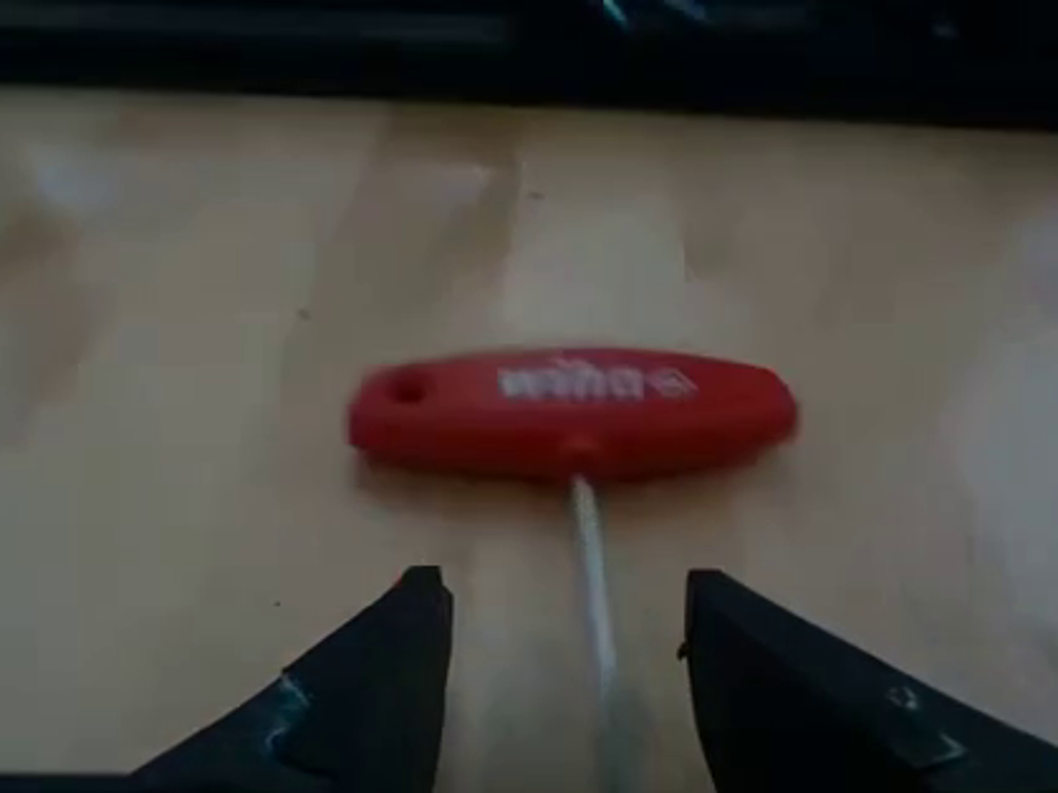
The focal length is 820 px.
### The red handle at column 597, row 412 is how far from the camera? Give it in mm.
139 millimetres.

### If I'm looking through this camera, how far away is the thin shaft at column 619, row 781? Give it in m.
0.106 metres.

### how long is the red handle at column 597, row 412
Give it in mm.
78 millimetres.

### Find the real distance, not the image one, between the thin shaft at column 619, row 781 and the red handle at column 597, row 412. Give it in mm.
59 millimetres.

